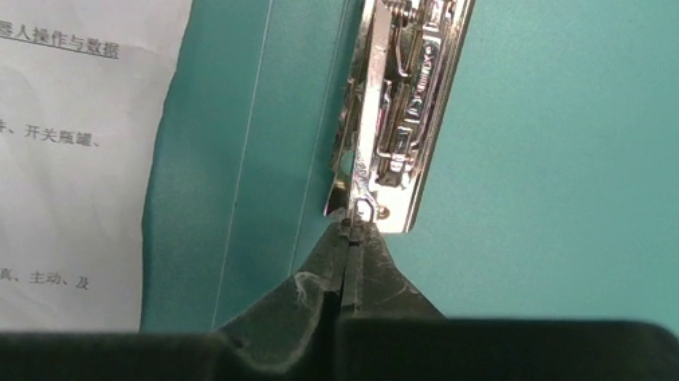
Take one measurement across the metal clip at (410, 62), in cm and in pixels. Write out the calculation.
Actual size ≈ 2.9 cm
Edges: (354, 48), (455, 73)
Size in the image = sqrt((455 - 354)^2 + (73 - 48)^2) = 104 px
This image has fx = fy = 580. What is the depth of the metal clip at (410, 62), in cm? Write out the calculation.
Distance = focal length * actual size / size in the image = 580 * 2.9 / 104 = 16.2 cm
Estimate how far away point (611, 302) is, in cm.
20.9
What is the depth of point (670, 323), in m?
0.217
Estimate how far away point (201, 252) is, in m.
0.176
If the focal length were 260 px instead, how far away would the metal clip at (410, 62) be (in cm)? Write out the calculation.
Distance = focal length * actual size / size in the image = 260 * 2.9 / 104 = 7.2 cm
